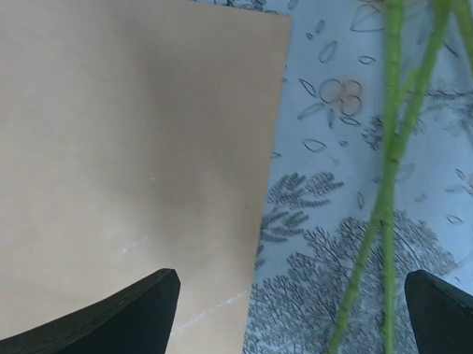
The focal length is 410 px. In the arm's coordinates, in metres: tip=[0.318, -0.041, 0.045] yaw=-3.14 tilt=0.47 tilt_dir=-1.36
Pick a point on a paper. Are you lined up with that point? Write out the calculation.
Paper: at (87, 107)
Going straight down, the gripper lands at: (301, 232)
Error right in the image ≈ -0.091 m
Error up in the image ≈ 0.056 m
Image right, in the arm's axes = (cos(yaw), sin(yaw)) = (cos(-3.14), sin(-3.14)) = (-1.000, -0.002)
Image up, in the arm's axes = (-sin(yaw), cos(yaw)) = (0.002, -1.000)
Move = error right × image right + error up × image up = -0.091 × (-1.000, -0.002) + 0.056 × (0.002, -1.000) = (0.091, -0.056) m
New position = tip + move = (0.318, -0.041) + (0.091, -0.056) = (0.409, -0.097) m
Distance to move = √(0.091² + (-0.056)²) = 0.107 m
Lined up (within 0.02 m)? 0.107 ≥ 0.02, so no
